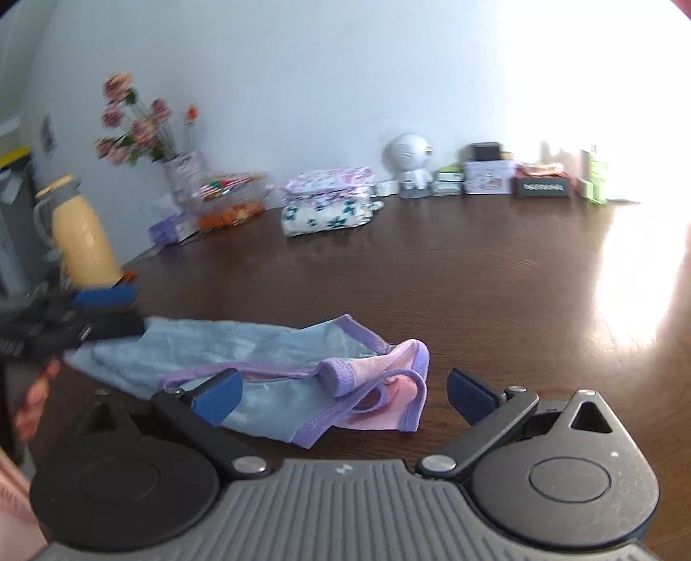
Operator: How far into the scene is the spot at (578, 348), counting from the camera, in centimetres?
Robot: 19 centimetres.
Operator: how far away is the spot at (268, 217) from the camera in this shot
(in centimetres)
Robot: 77 centimetres.
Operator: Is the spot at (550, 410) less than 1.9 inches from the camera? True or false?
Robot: False.
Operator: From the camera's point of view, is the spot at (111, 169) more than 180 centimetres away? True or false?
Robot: False.
